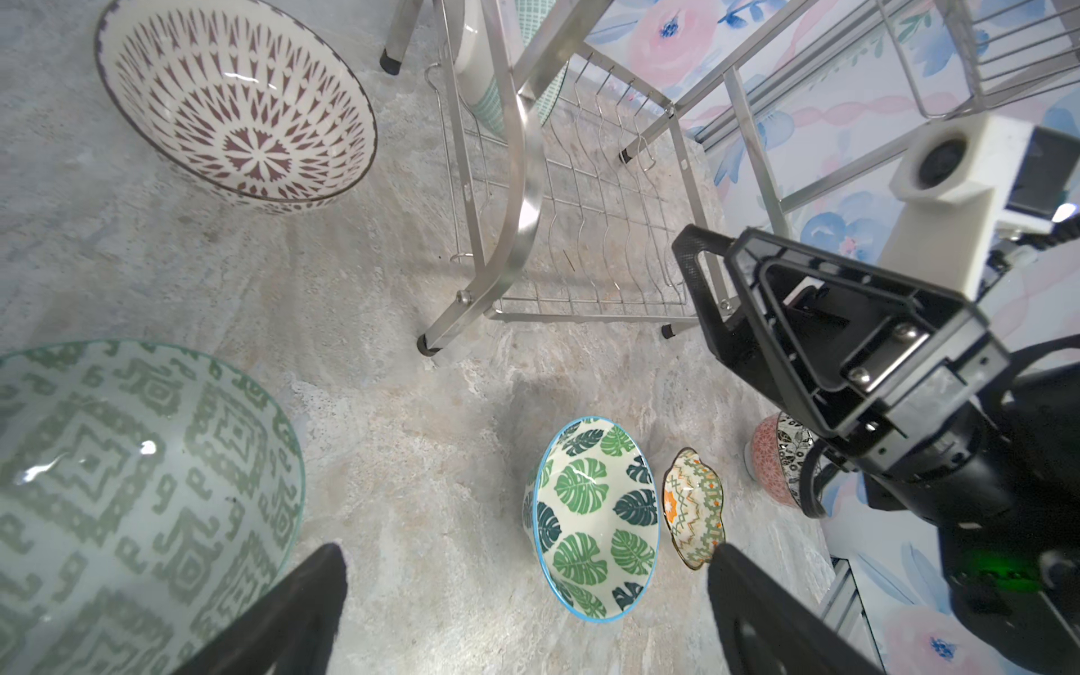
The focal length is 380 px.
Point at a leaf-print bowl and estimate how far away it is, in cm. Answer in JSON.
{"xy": [590, 507], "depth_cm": 31.5}
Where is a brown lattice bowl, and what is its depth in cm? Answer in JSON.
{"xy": [226, 82], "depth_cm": 21.8}
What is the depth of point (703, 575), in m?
0.40
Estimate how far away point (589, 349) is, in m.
0.38
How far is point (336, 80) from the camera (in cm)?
23.0
